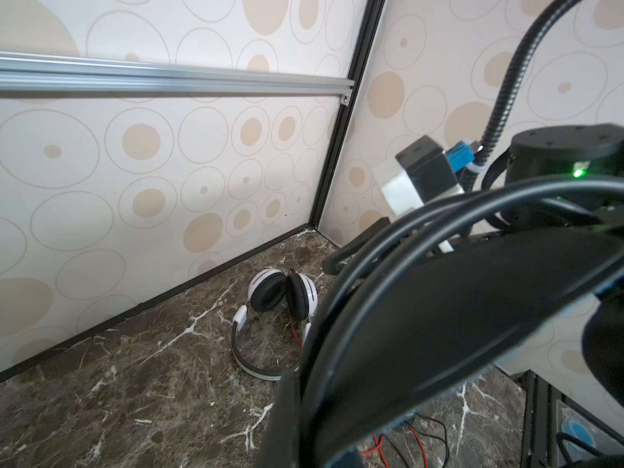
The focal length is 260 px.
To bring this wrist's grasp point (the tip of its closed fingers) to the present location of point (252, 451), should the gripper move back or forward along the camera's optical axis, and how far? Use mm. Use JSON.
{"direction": "forward", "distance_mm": 322}

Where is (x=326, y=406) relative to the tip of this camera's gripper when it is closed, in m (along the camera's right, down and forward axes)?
(0.007, -0.007, -0.023)

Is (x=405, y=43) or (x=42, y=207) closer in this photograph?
(x=42, y=207)

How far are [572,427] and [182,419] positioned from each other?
2.626ft

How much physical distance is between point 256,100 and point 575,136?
1.673ft

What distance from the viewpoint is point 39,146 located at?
0.332m

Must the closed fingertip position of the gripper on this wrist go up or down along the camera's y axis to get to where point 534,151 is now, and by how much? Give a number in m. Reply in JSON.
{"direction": "up", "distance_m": 0.102}

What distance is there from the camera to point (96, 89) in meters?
0.320

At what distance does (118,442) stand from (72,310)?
239 millimetres

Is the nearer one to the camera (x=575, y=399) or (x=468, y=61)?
(x=468, y=61)

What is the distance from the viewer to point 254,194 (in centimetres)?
69.0

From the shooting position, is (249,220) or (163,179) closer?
(163,179)

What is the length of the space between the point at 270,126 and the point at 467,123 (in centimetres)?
45.0

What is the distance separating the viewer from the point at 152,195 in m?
0.484

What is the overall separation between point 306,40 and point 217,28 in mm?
211

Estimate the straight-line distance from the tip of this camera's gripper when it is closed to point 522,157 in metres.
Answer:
0.201

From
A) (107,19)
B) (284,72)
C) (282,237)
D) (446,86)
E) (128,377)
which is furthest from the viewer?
(282,237)

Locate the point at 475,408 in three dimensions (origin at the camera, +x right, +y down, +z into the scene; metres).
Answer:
(0.347, 0.347, 0.565)

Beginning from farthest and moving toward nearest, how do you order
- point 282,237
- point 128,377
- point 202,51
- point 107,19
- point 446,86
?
point 282,237 > point 446,86 > point 128,377 > point 202,51 > point 107,19

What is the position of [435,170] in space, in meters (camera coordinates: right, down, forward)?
(0.080, -0.038, 0.171)

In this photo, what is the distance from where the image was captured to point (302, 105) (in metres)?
0.652

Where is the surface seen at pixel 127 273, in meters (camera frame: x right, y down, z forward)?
(-0.377, 0.076, 0.526)

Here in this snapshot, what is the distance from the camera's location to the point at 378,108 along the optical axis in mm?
723

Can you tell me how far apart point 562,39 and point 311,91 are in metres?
0.469

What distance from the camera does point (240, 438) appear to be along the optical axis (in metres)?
0.425

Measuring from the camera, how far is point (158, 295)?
0.605 metres

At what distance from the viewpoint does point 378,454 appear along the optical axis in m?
0.458
